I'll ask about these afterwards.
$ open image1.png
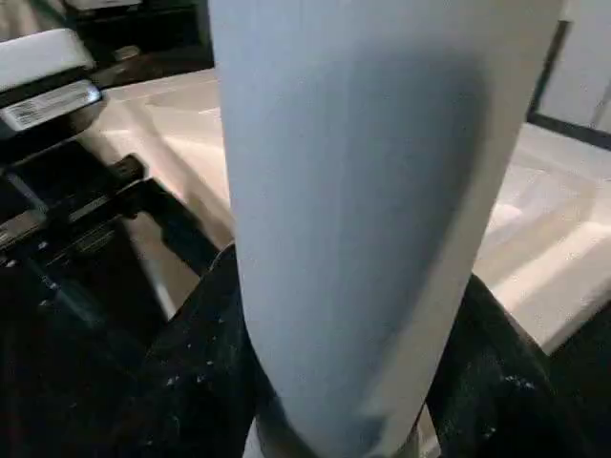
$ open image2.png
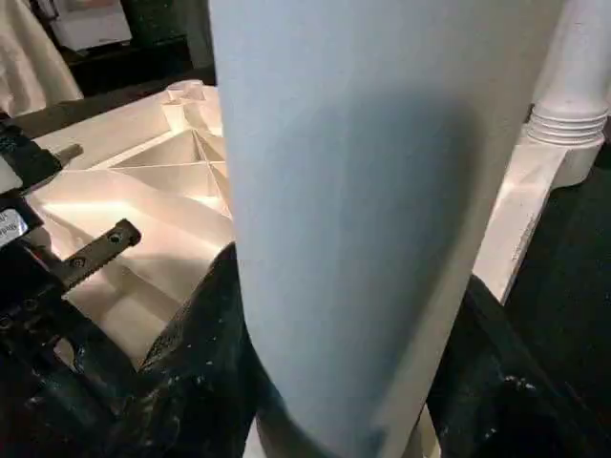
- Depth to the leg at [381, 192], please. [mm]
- 45 mm.
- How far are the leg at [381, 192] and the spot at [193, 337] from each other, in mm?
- 39 mm.
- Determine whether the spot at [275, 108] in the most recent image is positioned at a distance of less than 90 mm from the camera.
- Yep.
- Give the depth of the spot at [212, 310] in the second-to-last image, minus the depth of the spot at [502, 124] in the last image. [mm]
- 22 mm.
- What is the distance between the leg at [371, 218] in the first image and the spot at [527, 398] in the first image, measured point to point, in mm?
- 38 mm.
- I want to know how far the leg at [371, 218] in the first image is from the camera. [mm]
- 47 mm.
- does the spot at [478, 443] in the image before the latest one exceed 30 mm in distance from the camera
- Yep.
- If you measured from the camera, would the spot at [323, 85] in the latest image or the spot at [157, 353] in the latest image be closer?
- The spot at [323, 85] in the latest image.
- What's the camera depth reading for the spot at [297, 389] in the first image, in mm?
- 67 mm.
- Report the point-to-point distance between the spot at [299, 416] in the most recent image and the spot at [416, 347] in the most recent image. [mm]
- 27 mm.
